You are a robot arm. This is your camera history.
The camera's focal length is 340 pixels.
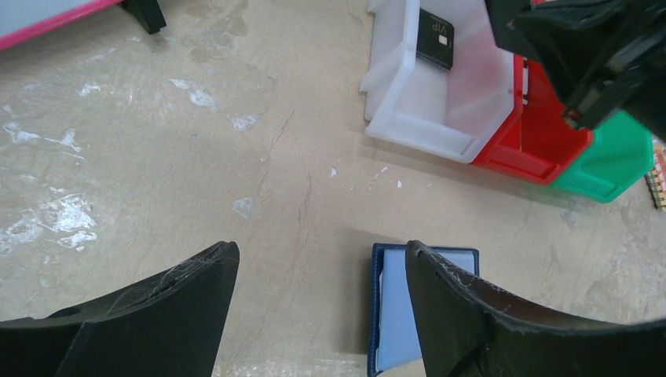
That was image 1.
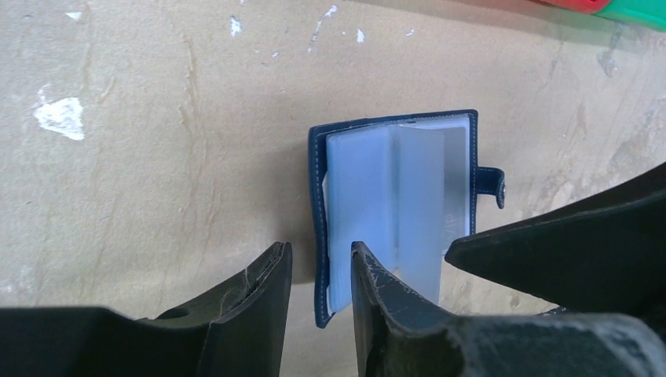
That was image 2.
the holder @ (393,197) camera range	189 millimeters
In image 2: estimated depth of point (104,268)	155 millimeters
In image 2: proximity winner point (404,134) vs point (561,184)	point (404,134)
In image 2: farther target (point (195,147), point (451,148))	point (451,148)
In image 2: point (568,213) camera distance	128 millimeters
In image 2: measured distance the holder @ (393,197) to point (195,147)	106 millimeters
